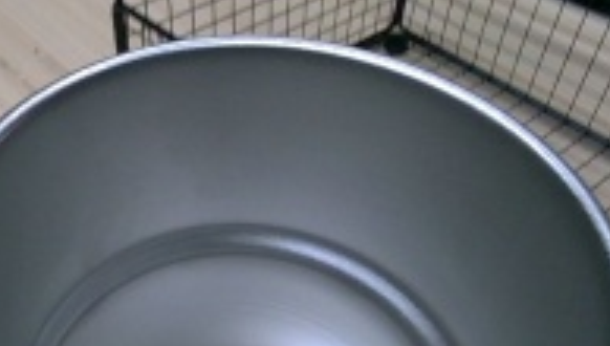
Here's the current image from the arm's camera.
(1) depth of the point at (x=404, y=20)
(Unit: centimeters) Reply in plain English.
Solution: The point at (x=404, y=20) appears at a camera distance of 48 centimeters.
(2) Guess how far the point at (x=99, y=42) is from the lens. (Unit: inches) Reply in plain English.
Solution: The camera sees the point at (x=99, y=42) at a depth of 18 inches.
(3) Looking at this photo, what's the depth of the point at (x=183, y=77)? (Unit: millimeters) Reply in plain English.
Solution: The point at (x=183, y=77) lies at roughly 91 millimeters from the camera.
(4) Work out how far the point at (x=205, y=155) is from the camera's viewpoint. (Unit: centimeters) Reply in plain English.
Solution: The point at (x=205, y=155) sits 10 centimeters from the camera.
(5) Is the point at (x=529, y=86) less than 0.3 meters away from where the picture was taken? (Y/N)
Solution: N
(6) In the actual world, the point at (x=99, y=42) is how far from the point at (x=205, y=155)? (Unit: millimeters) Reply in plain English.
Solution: The point at (x=205, y=155) lies at a distance from the point at (x=99, y=42) of about 382 millimeters.
